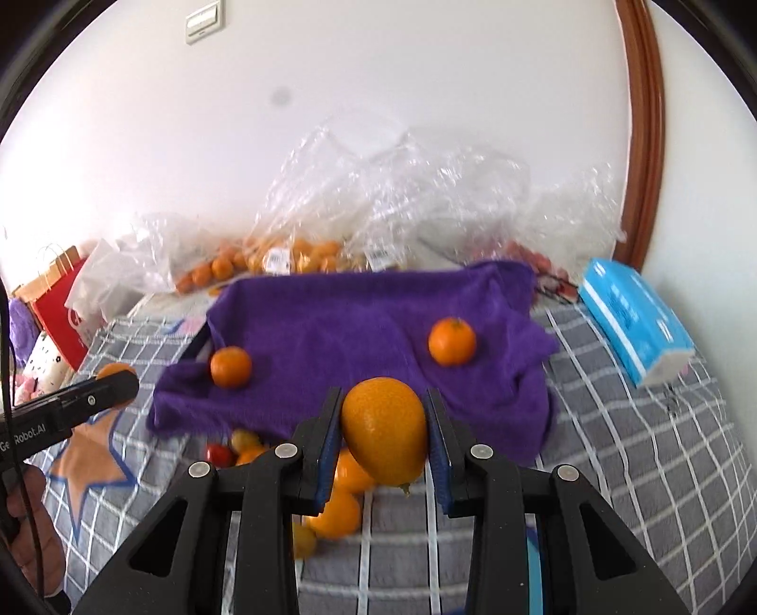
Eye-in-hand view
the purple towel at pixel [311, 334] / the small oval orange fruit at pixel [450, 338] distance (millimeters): 149
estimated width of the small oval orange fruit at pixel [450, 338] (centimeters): 4.2
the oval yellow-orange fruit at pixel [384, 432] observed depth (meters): 0.093
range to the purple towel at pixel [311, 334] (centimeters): 30.7
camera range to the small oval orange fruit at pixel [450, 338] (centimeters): 24.5
